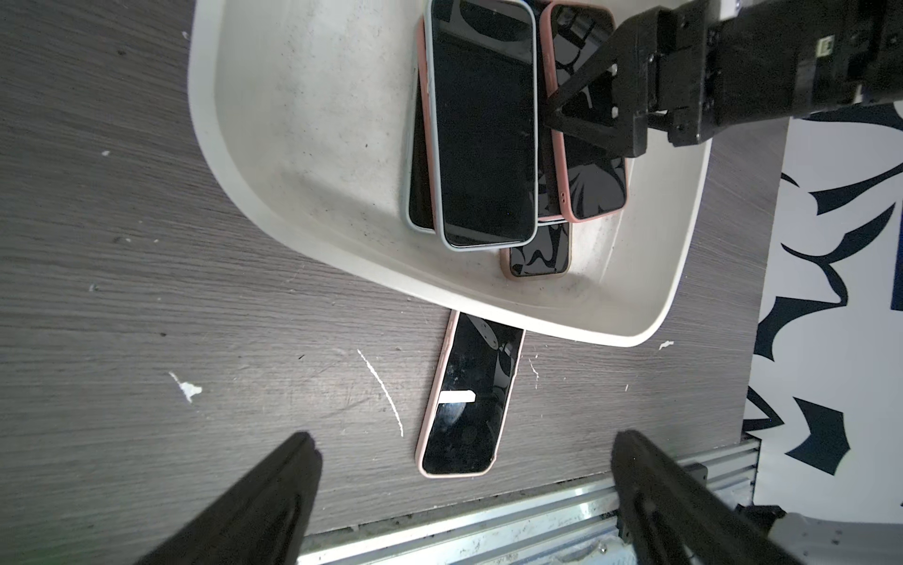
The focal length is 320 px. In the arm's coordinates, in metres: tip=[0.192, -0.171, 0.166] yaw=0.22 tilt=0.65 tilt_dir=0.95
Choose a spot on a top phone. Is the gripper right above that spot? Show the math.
Top phone: pixel (481, 34)
Where the gripper would land: (353, 339)
Offset right in the picture ≈ 0.076 m
Offset up in the picture ≈ 0.192 m
Picture right, in the arm's axes = (cos(yaw), sin(yaw)) = (cos(0.22), sin(0.22)) = (0.976, 0.218)
Picture up, in the arm's axes = (-sin(yaw), cos(yaw)) = (-0.218, 0.976)
Move = offset right * picture right + offset up * picture up = 0.076 * (0.976, 0.218) + 0.192 * (-0.218, 0.976) = (0.032, 0.204) m
Target = tip + move = (0.192, -0.171) + (0.032, 0.204) = (0.224, 0.033) m
Distance to move = sqrt(0.032^2 + 0.204^2) = 0.206 m
Lined up (within 0.02 m)? 0.206 >= 0.02, so no
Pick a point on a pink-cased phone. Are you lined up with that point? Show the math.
Pink-cased phone: pixel (547, 40)
Where the gripper would land: (353, 339)
Offset right in the picture ≈ 0.123 m
Offset up in the picture ≈ 0.196 m
Picture right, in the arm's axes = (cos(yaw), sin(yaw)) = (cos(0.22), sin(0.22)) = (0.976, 0.218)
Picture up, in the arm's axes = (-sin(yaw), cos(yaw)) = (-0.218, 0.976)
Move = offset right * picture right + offset up * picture up = 0.123 * (0.976, 0.218) + 0.196 * (-0.218, 0.976) = (0.077, 0.218) m
Target = tip + move = (0.192, -0.171) + (0.077, 0.218) = (0.269, 0.047) m
Distance to move = sqrt(0.077^2 + 0.218^2) = 0.231 m
Lined up (within 0.02 m)? 0.231 >= 0.02, so no
